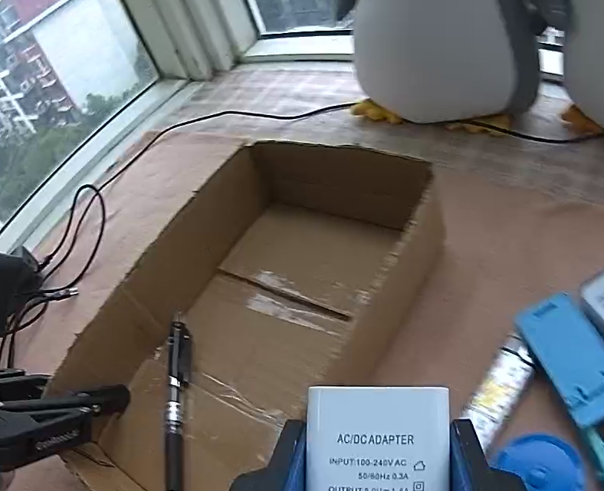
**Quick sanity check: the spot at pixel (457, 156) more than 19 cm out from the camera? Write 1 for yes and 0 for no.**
1

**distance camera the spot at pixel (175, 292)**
34.7 cm

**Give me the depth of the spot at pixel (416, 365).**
26.7 cm

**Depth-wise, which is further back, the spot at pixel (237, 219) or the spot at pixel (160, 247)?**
the spot at pixel (237, 219)

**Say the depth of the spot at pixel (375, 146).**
43.3 cm

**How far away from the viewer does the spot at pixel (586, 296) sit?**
23.3 cm

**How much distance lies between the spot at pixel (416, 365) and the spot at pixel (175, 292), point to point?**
18.5 cm

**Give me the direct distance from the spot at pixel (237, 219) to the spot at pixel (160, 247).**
7.4 cm

